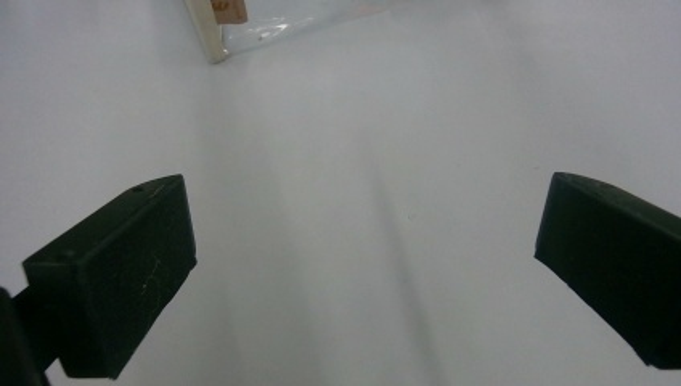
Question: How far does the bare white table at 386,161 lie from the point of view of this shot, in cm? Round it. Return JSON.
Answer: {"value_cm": 21}

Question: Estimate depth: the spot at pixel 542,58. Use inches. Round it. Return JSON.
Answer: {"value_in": 9}

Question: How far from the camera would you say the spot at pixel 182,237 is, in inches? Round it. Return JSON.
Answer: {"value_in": 3}

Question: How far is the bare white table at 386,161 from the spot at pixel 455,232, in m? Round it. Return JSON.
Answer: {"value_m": 0.06}

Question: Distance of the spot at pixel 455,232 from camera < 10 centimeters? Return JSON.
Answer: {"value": false}

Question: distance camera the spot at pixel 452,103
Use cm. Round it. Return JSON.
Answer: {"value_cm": 21}

